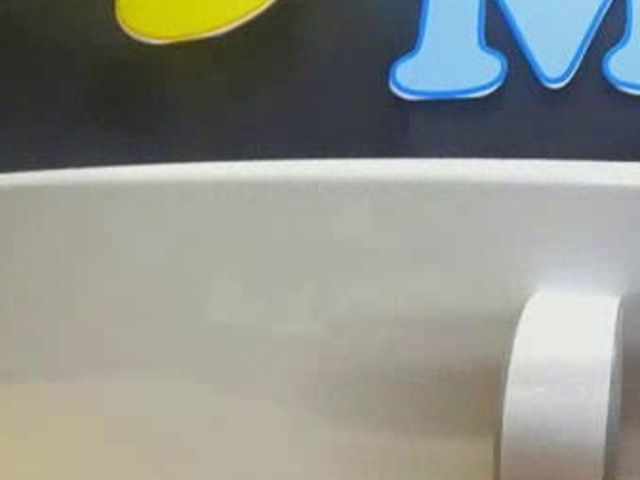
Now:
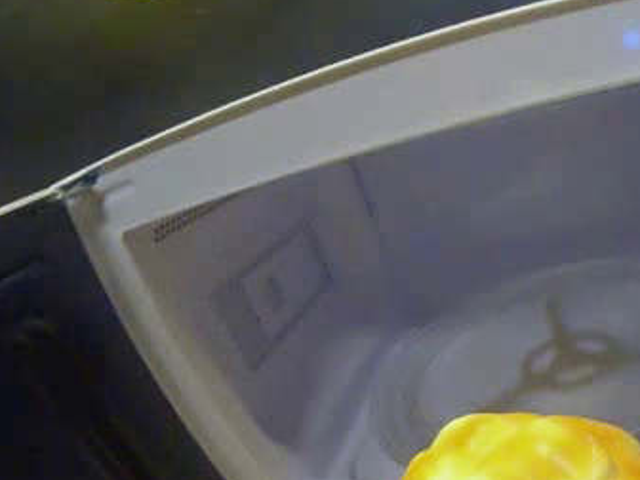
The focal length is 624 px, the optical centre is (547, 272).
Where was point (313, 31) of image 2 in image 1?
[251, 126]
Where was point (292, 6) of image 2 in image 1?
[245, 98]
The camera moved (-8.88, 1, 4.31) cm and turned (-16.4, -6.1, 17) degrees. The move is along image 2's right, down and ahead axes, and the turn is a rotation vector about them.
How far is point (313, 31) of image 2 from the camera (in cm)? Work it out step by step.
Match in image 1: (251, 126)
Lens distortion: too large to triangulate
Estimated depth ≈ 48.8 cm
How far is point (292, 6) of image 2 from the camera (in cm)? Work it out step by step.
Match in image 1: (245, 98)
Lens distortion: too large to triangulate
Estimated depth ≈ 47.9 cm
